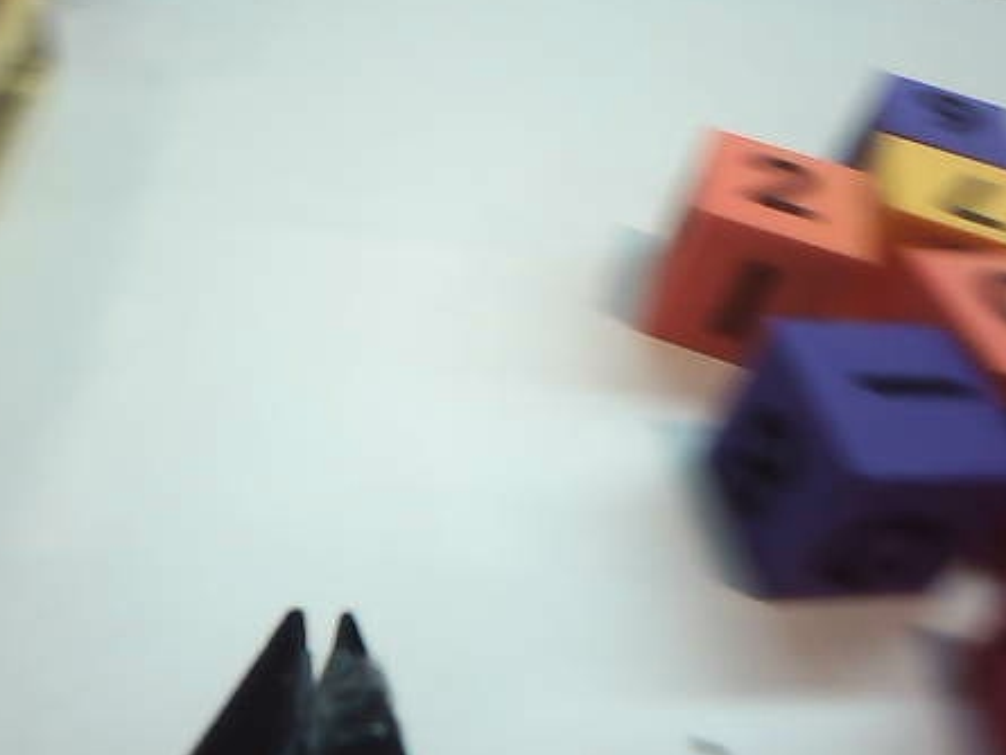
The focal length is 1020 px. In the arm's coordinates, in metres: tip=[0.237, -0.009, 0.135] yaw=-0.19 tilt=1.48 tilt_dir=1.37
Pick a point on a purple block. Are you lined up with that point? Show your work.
Purple block: at (873, 460)
Spot straight below the gripper: below the image
Offset right in the image ≈ 0.118 m
Offset up in the image ≈ 0.103 m
Image right, in the arm's axes = (cos(yaw), sin(yaw)) = (cos(-0.19), sin(-0.19)) = (0.982, -0.189)
Image up, in the arm's axes = (-sin(yaw), cos(yaw)) = (0.189, 0.982)
Move = offset right × image right + offset up × image up = 0.118 × (0.982, -0.189) + 0.103 × (0.189, 0.982) = (0.135, 0.079) m
New position = tip + move = (0.237, -0.009) + (0.135, 0.079) = (0.372, 0.070) m
Distance to move = √(0.135² + 0.079²) = 0.156 m
Lined up (within 0.02 m)? 0.156 ≥ 0.02, so no
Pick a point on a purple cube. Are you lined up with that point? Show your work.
Purple cube: at (973, 127)
Spot straight below the gripper: below the image
Offset right in the image ≈ 0.213 m
Offset up in the image ≈ 0.271 m
Image right, in the arm's axes = (cos(yaw), sin(yaw)) = (cos(-0.19), sin(-0.19)) = (0.982, -0.189)
Image up, in the arm's axes = (-sin(yaw), cos(yaw)) = (0.189, 0.982)
Move = offset right × image right + offset up × image up = 0.213 × (0.982, -0.189) + 0.271 × (0.189, 0.982) = (0.260, 0.226) m
New position = tip + move = (0.237, -0.009) + (0.260, 0.226) = (0.497, 0.217) m
Distance to move = √(0.260² + 0.226²) = 0.344 m
Lined up (within 0.02 m)? 0.344 ≥ 0.02, so no
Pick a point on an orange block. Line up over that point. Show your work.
Orange block: at (776, 238)
Spot straight below the gripper: below the image
Offset right in the image ≈ 0.118 m
Offset up in the image ≈ 0.185 m
Image right, in the arm's axes = (cos(yaw), sin(yaw)) = (cos(-0.19), sin(-0.19)) = (0.982, -0.189)
Image up, in the arm's axes = (-sin(yaw), cos(yaw)) = (0.189, 0.982)
Move = offset right × image right + offset up × image up = 0.118 × (0.982, -0.189) + 0.185 × (0.189, 0.982) = (0.151, 0.159) m
New position = tip + move = (0.237, -0.009) + (0.151, 0.159) = (0.388, 0.150) m
Distance to move = √(0.151² + 0.159²) = 0.219 m
Lined up already (within 0.02 m)? 0.219 ≥ 0.02, so no
